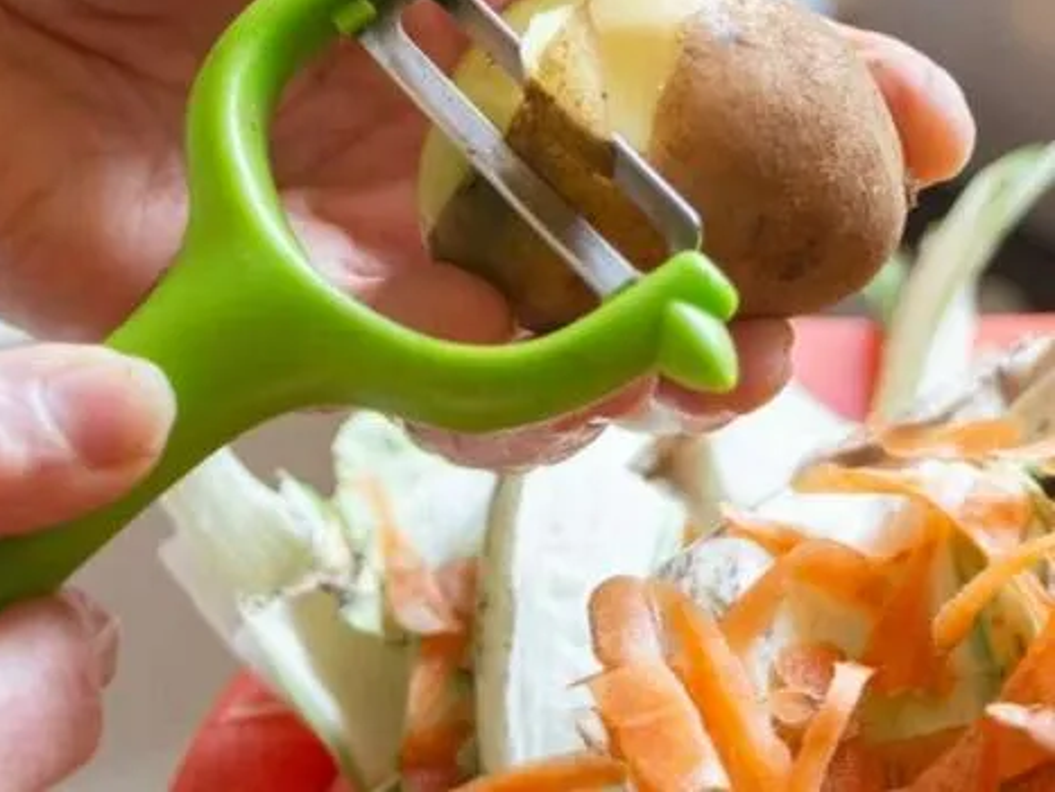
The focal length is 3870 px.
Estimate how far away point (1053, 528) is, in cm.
54.3
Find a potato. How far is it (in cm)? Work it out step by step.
Pixel: (696, 127)
Edges: (433, 132), (899, 155)
Span in the image = sqrt((899 - 433)**2 + (155 - 132)**2) = 467 px
True span ~ 6.0 cm
Depth = focal length * true span / span in the image = 3870 * 6.0 / 467 = 49.7 cm
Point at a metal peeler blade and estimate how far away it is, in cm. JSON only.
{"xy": [492, 141], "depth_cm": 49.4}
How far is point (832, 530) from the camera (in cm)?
56.1
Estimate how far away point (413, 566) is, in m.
0.610
